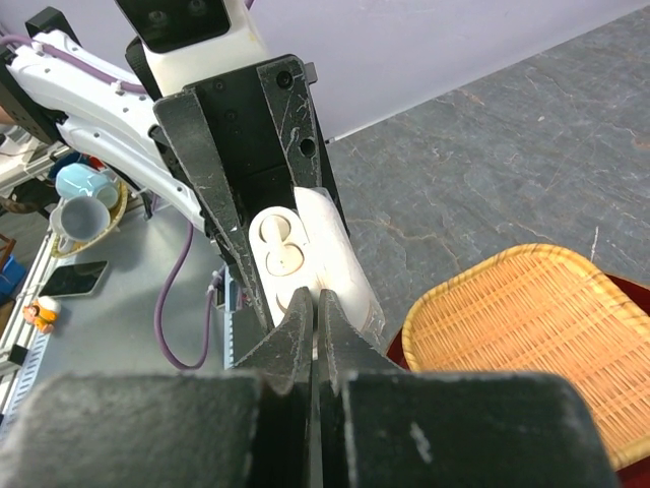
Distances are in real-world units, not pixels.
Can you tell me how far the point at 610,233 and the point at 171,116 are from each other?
0.450 meters

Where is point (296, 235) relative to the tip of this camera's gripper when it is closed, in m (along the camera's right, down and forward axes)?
(-0.010, -0.025, 0.020)

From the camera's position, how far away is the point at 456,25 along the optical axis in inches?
26.12

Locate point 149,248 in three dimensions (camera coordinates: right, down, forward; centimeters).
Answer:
(-31.1, 0.7, 71.0)

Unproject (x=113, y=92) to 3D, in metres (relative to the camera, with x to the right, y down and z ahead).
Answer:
(-0.188, -0.137, 0.353)

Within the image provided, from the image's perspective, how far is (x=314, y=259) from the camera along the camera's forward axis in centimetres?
15.9

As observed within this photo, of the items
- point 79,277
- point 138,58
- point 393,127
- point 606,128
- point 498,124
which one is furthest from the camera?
point 79,277

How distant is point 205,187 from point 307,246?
5.9cm

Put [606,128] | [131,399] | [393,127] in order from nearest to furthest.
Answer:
[131,399]
[606,128]
[393,127]

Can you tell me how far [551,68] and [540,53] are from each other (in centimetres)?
5.0

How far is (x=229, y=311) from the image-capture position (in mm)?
550

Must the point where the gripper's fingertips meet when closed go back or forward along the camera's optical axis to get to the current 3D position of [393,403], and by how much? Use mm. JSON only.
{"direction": "back", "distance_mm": 116}

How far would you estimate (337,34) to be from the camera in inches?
25.34

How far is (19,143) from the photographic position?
3.835ft

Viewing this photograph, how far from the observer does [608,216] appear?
43.4 centimetres

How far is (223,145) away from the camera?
20.3cm

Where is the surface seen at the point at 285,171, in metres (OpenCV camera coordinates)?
(-0.020, -0.039, 0.213)

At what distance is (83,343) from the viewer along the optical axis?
62.6cm

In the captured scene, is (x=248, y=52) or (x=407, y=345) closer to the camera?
(x=248, y=52)

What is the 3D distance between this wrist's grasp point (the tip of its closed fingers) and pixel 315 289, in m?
0.006

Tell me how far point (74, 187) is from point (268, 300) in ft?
2.552

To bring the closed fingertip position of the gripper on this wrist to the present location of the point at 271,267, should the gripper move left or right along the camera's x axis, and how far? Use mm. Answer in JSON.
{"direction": "left", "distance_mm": 19}

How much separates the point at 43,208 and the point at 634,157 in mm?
1692

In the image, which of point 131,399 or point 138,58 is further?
point 138,58

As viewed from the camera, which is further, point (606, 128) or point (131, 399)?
point (606, 128)

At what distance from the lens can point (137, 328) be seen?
60.0cm

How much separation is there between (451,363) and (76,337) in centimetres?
58.7
